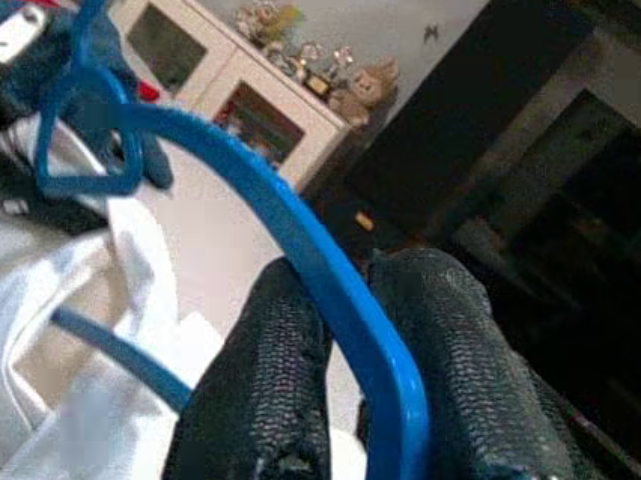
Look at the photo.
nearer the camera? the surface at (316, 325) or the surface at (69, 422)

the surface at (316, 325)

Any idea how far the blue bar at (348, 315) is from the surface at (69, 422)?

0.190 metres

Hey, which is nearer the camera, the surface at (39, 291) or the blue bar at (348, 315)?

the blue bar at (348, 315)

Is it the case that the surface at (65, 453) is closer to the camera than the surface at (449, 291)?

no

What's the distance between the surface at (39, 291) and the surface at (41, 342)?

0.024 metres

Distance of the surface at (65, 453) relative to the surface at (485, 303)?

0.193 metres

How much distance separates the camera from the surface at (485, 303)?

0.076 metres

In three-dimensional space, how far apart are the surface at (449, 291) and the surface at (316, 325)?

0.017 metres

